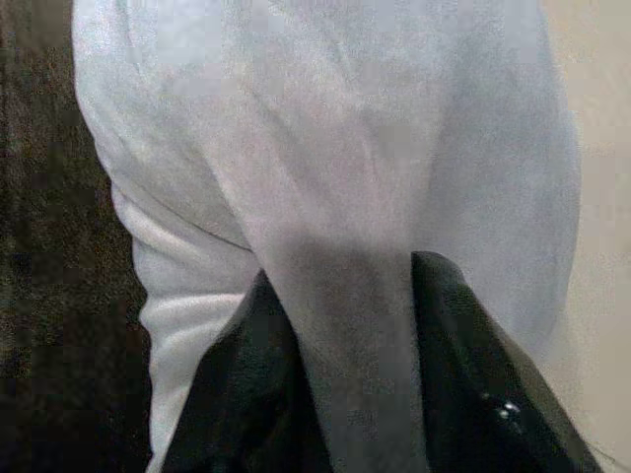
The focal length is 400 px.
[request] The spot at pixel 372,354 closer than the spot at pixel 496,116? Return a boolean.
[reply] true
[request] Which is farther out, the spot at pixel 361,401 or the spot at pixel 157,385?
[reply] the spot at pixel 157,385
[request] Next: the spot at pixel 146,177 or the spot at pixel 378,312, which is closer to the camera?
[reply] the spot at pixel 378,312
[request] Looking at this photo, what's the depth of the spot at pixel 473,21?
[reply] 10.1 cm
